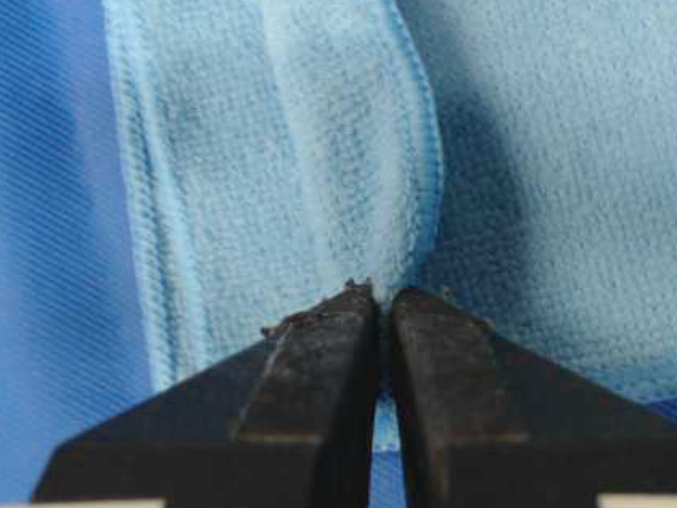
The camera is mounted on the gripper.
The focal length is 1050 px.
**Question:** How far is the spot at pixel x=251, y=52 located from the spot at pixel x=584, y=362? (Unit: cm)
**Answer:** Somewhere around 8.3 centimeters.

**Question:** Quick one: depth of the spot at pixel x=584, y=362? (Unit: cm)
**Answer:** It's 18.4 centimeters away.

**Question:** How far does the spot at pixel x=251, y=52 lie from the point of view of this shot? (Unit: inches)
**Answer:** The depth is 7.6 inches.

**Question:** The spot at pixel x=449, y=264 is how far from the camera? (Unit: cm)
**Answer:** It's roughly 18.8 centimeters from the lens.

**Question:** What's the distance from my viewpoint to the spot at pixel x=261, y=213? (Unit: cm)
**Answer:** That's 19.1 centimeters.

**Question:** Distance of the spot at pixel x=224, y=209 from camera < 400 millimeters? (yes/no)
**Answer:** yes

